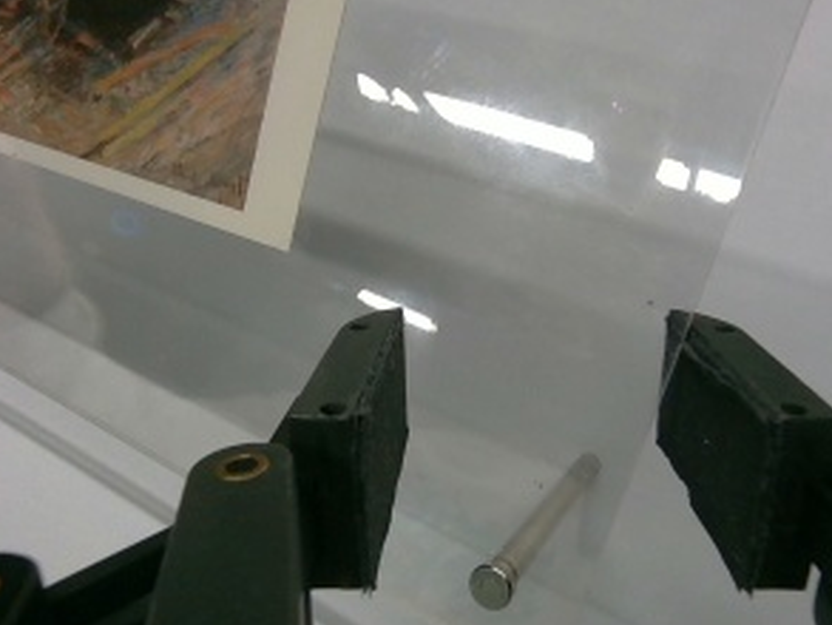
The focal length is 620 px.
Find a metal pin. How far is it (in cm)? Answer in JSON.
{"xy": [538, 538], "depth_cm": 15.3}
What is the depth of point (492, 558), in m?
0.151
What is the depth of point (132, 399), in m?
0.185
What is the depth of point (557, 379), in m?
0.180
